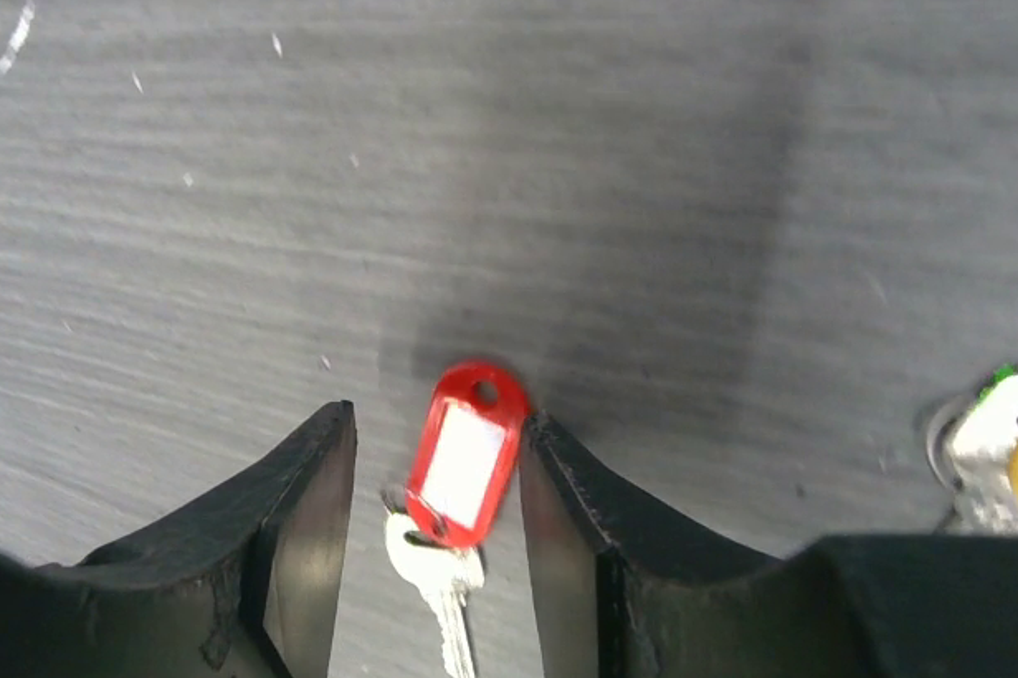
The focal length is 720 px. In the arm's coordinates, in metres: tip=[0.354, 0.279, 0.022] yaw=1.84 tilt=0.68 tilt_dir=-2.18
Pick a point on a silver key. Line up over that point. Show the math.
Silver key: at (440, 569)
Going straight down, the gripper lands at: (445, 415)
Offset right in the picture ≈ -0.005 m
Offset up in the picture ≈ -0.047 m
Picture right, in the arm's axes = (cos(yaw), sin(yaw)) = (cos(1.84), sin(1.84)) = (-0.266, 0.964)
Picture up, in the arm's axes = (-sin(yaw), cos(yaw)) = (-0.964, -0.266)
Move = offset right × picture right + offset up × picture up = -0.005 × (-0.266, 0.964) + (-0.047) × (-0.964, -0.266) = (0.047, 0.008) m
Goal = tip + move = (0.354, 0.279) + (0.047, 0.008) = (0.401, 0.287) m
Distance to move = √(0.047² + 0.008²) = 0.048 m
Lined up before the move (within 0.02 m)? 0.048 ≥ 0.02, so no
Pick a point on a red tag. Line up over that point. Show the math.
Red tag: at (480, 410)
Going straight down, the gripper lands at: (445, 415)
Offset right in the picture ≈ 0.008 m
Offset up in the picture ≈ 0.002 m
Picture right, in the arm's axes = (cos(yaw), sin(yaw)) = (cos(1.84), sin(1.84)) = (-0.266, 0.964)
Picture up, in the arm's axes = (-sin(yaw), cos(yaw)) = (-0.964, -0.266)
Move = offset right × picture right + offset up × picture up = 0.008 × (-0.266, 0.964) + 0.002 × (-0.964, -0.266) = (-0.004, 0.007) m
Goal = tip + move = (0.354, 0.279) + (-0.004, 0.007) = (0.350, 0.286) m
Distance to move = √((-0.004)² + 0.007²) = 0.008 m
Lined up before the move (within 0.02 m)? 0.008 < 0.02, so yes
